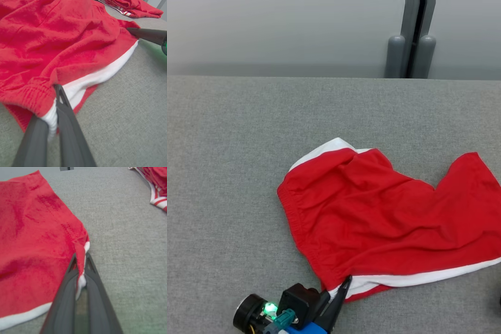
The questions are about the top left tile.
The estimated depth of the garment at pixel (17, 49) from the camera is 0.143 m.
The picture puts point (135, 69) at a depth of 0.219 m.
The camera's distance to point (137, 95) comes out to 0.187 m.
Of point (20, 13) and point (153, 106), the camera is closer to point (20, 13).
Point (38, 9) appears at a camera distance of 0.162 m.
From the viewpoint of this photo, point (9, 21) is 0.141 m away.
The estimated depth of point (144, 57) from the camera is 0.250 m.
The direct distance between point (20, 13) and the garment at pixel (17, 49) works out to 0.050 m.
